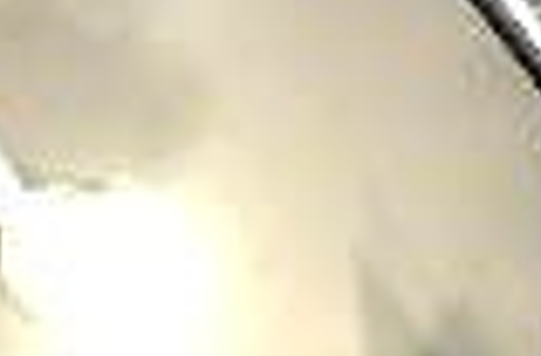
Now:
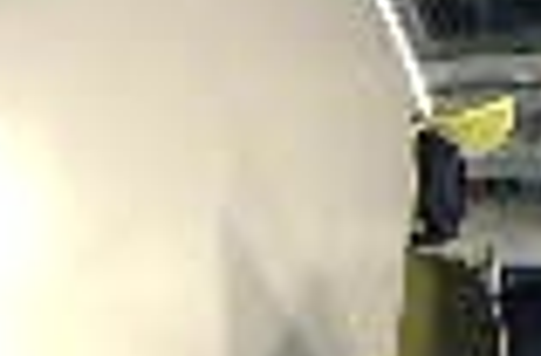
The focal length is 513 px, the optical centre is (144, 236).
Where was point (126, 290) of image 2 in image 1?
[274, 301]
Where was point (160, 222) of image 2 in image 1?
[301, 251]
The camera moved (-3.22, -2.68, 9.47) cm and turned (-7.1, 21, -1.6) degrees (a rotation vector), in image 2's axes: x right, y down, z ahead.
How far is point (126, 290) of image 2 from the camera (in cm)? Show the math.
Same point in image 1: (274, 301)
Lens distortion: small
With the camera's turn undone = (274, 301) rotated by (7.1, -21, 1.6) degrees = (82, 237)
Parallax in y = 237 - 290 = -53 px
Pixels from centre = 237 - 236 = 1 px
Depth = (focal length * move down - pixels from centre * move ahead) / parallax = (513 * (-2.68) - 1 * 9.47) / (-53) = (-1374.84 - 9.47) / (-53) = -1384.31 / (-53) = 26.1 cm
